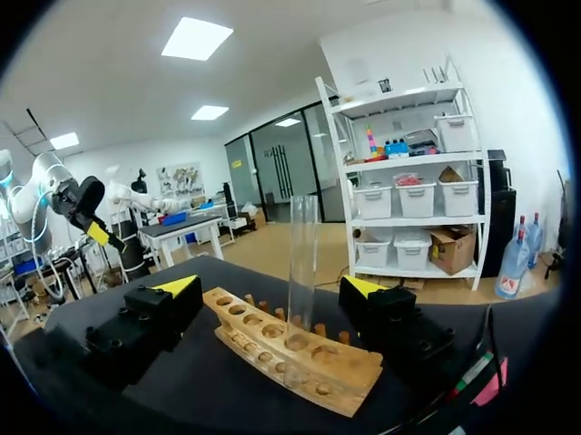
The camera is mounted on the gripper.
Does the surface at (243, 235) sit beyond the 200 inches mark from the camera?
no
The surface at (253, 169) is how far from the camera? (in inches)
It's about 169.9 inches away.
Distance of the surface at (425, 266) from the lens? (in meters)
About 1.063 meters from the camera.
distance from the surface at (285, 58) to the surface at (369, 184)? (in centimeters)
Straight line: 209.1 centimeters.
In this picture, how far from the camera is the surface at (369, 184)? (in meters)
Estimated at 1.572 meters.
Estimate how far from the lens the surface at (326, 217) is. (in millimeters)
Its depth is about 3459 millimeters.
